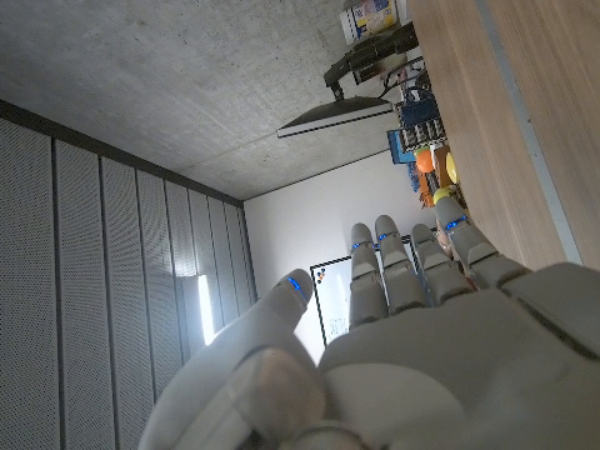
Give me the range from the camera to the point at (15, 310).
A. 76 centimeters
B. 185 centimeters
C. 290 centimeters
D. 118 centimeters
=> D
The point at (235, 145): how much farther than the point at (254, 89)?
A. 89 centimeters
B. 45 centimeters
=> B
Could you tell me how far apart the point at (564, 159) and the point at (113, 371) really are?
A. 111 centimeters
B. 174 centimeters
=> B
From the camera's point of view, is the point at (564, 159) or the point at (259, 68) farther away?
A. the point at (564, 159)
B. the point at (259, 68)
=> B
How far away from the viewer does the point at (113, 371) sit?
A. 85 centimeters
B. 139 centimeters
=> B
